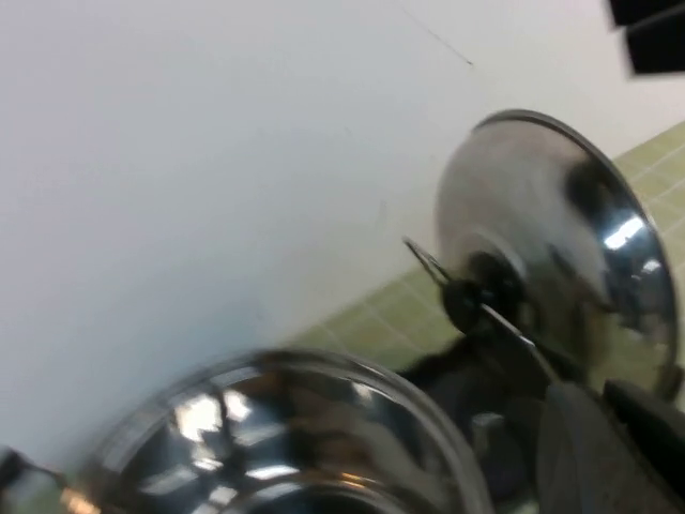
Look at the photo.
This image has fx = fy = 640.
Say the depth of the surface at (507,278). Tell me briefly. Around 449mm.
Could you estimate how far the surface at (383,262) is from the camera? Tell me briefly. Roughly 602mm from the viewpoint.
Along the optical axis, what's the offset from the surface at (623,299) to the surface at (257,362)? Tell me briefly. 77mm behind.
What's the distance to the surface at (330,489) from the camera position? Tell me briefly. 483mm from the camera.
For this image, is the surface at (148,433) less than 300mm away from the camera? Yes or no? no
